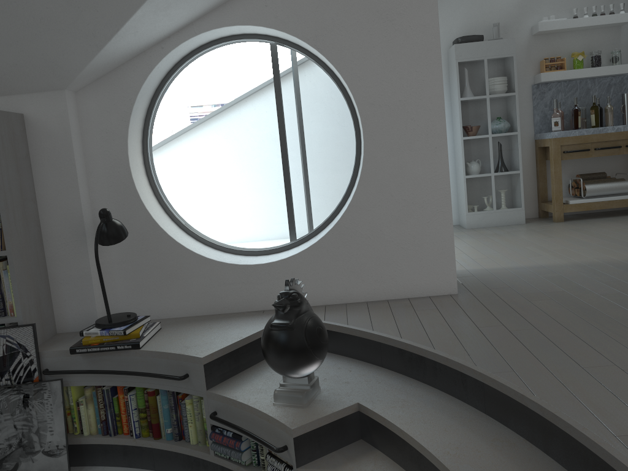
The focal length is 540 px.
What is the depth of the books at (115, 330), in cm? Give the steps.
Edge pixels: (79, 334), (149, 320)
Real size ≈ 40.9 cm
Size in pixels = √((149 - 79)² + (334 - 320)²) = 71 px
Distance = focal length × real size / size in pixels = 540 × 40.9 / 71 = 311.1 cm
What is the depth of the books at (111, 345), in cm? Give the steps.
Edge pixels: (69, 353), (161, 328)
Real size ≈ 54.2 cm
Size in pixels = √((161 - 69)² + (353 - 328)²) = 95 px
Distance = focal length × real size / size in pixels = 540 × 54.2 / 95 = 308.1 cm
